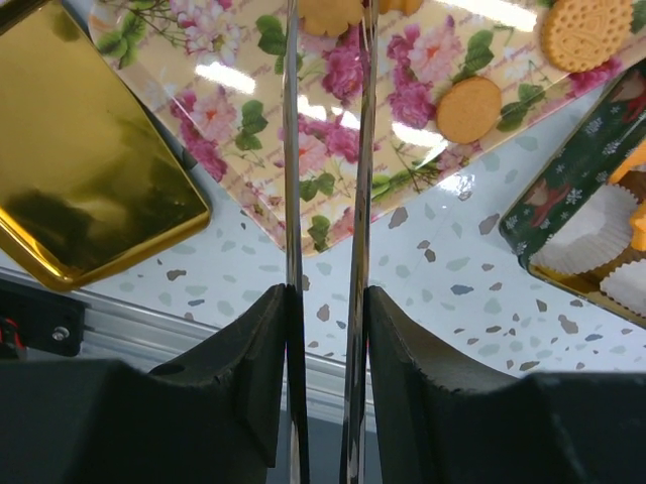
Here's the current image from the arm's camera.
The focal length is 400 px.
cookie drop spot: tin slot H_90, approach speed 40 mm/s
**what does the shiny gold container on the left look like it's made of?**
metal

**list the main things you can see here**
flowery tray, cookies, gold container, patterned tin, paper liners, gripper

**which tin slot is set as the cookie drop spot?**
slot H_90

**Estimate how far from the lens the surface at <55, 157> is. A rough figure will do. Don't use digits.**
twenty-nine centimetres

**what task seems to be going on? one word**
packing

